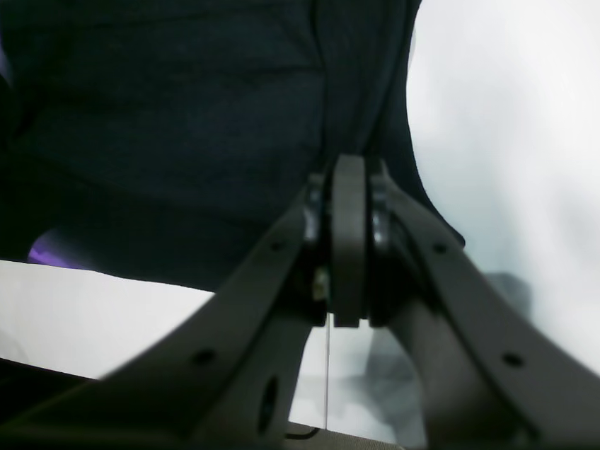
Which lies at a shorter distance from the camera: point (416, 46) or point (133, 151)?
point (416, 46)
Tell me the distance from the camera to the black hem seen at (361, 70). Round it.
18 cm
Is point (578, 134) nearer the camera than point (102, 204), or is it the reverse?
point (578, 134)
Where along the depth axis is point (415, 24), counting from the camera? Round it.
18 cm
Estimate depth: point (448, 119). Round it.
18 cm
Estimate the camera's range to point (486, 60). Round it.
17 cm
